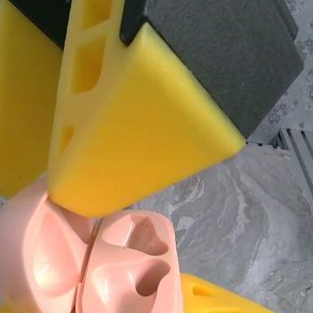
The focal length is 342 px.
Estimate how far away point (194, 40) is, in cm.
6.0
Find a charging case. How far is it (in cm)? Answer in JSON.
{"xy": [124, 299], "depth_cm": 7.0}
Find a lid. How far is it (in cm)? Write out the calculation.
Pixel: (37, 260)
Opposite edges: (18, 311), (50, 202)
Size in pixels = sqrt((50 - 18)**2 + (311 - 202)**2) = 114 px
Real size ~ 2.1 cm
Distance = focal length * real size / size in pixels = 342 * 2.1 / 114 = 6.3 cm
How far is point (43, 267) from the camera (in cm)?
6.2
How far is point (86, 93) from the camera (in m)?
0.064
